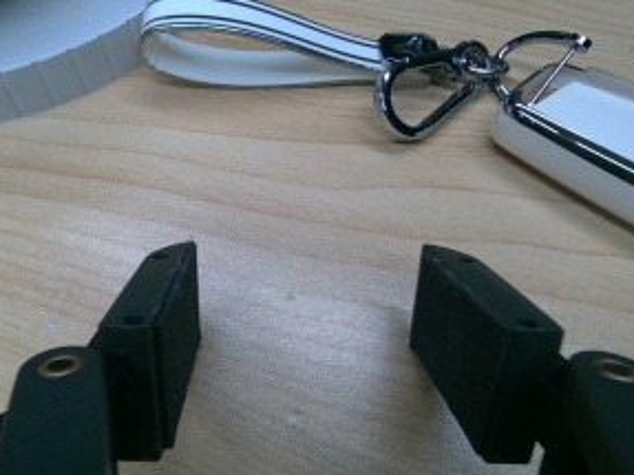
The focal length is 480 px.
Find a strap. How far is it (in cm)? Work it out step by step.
Pixel: (323, 56)
Opposite edges: (142, 43), (376, 43)
Apparent size = 376 − 142 = 234 px
Actual size ≈ 7.0 cm
Distance from the camera = focal length × actual size ÷ apparent size = 480 × 7.0 ÷ 234 = 14.4 cm
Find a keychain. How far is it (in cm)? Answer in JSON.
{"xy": [619, 140], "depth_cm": 12.1}
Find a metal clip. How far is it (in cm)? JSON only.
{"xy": [462, 62], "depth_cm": 14.2}
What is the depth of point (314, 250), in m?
0.120
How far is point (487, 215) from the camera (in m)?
0.126
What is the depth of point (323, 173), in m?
0.132
